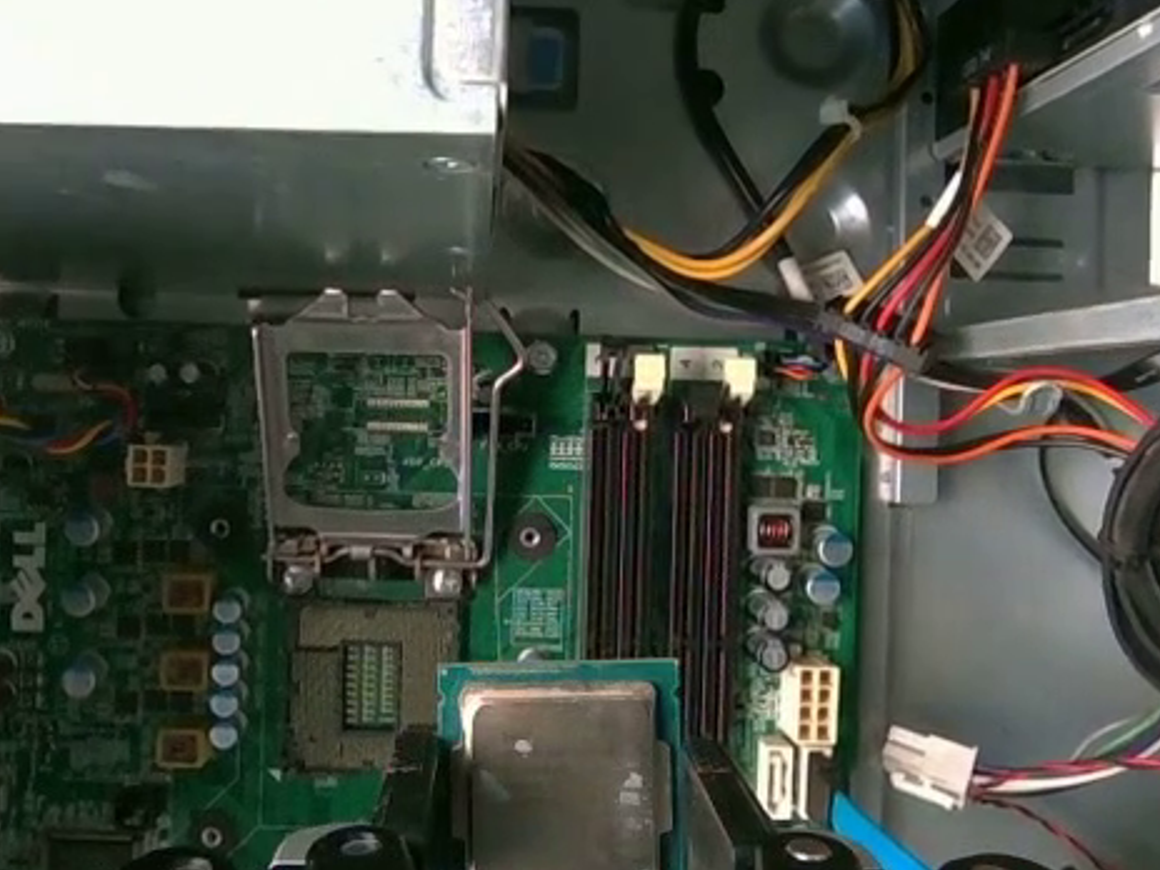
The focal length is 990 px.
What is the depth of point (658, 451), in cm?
23.4
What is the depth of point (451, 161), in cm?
11.1
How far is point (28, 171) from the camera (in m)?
0.120
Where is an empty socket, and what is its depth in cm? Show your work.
Position in the image: (368, 683)
Edges: (373, 603), (373, 768)
Size in pixels = 768 − 603 = 165 px
Real size ≈ 4.0 cm
Distance from the camera = focal length × real size ÷ size in pixels = 990 × 4.0 ÷ 165 = 24.0 cm
